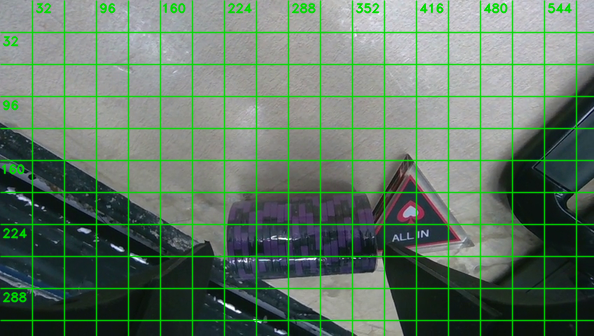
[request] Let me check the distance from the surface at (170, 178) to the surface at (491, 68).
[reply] About 6.5 inches
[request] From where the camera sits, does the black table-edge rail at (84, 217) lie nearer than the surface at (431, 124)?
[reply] No
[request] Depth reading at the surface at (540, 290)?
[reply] About 6.5 inches
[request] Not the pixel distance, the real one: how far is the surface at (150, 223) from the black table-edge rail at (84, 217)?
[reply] About 1.6 inches
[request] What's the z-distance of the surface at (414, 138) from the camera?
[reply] About 5.9 inches
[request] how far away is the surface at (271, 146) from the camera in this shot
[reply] About 6.0 inches
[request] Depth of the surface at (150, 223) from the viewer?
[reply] About 7.0 inches
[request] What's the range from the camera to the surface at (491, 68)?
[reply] About 5.2 inches
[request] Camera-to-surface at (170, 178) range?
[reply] About 6.4 inches
